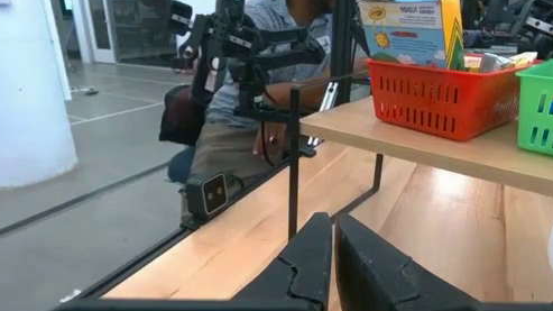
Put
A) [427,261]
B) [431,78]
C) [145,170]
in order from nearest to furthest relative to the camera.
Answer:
[431,78], [427,261], [145,170]

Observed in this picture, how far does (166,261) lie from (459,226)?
1.143ft

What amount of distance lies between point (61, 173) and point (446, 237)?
248.3 cm

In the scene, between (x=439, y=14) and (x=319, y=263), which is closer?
(x=319, y=263)

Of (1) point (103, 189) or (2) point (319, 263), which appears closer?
(2) point (319, 263)

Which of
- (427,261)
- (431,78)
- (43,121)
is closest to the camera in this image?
(431,78)

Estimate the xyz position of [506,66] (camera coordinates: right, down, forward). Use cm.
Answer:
(19.2, -7.4, 29.0)

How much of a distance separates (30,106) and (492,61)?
8.060 ft

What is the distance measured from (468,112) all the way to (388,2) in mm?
105

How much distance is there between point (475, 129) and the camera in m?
0.29

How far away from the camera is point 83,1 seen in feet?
13.30

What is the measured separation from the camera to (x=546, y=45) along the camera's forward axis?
0.46 metres

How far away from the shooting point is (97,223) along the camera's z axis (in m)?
1.94

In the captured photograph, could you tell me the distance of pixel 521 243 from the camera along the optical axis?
15.66 inches

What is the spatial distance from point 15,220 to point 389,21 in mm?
2228

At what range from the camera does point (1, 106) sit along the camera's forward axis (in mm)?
2071

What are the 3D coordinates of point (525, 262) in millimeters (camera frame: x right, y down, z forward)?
(267, 114, 365)

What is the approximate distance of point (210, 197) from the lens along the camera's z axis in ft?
1.50

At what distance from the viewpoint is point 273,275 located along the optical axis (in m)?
0.07

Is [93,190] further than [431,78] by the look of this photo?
Yes

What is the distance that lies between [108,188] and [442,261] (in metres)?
2.28

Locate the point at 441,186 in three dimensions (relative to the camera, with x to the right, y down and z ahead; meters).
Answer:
(0.254, 0.048, 0.541)

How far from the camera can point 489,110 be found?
0.29m
